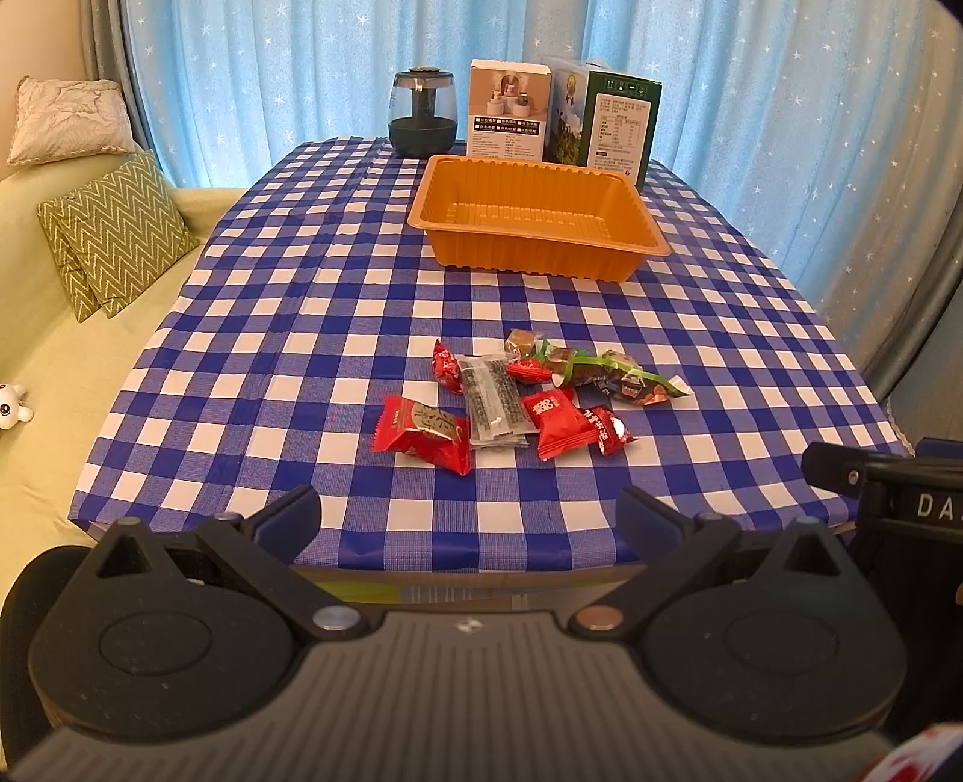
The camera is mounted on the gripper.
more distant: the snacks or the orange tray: The orange tray
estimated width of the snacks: 1.6 inches
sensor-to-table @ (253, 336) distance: 15.5 inches
